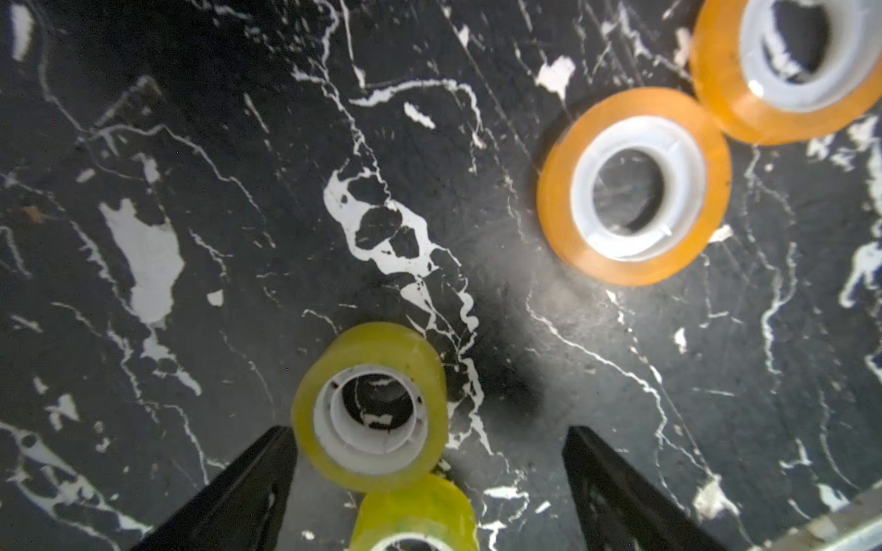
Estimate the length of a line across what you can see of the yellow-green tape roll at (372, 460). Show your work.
Actual span ≈ 4.8 cm
Opposite edges: (291, 414), (446, 400)
Span in pixels = √((446 - 291)² + (414 - 400)²) = 156 px
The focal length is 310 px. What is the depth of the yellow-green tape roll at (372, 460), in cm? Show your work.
Depth = focal length · actual span / span in pixels = 310 · 4.8 / 156 = 9.5 cm
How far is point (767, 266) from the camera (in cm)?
10.2
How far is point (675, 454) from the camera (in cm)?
11.4
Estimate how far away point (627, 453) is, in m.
0.114
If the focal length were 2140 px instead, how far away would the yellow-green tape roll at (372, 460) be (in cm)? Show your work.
Depth = focal length · actual span / span in pixels = 2140 · 4.8 / 156 = 65.8 cm
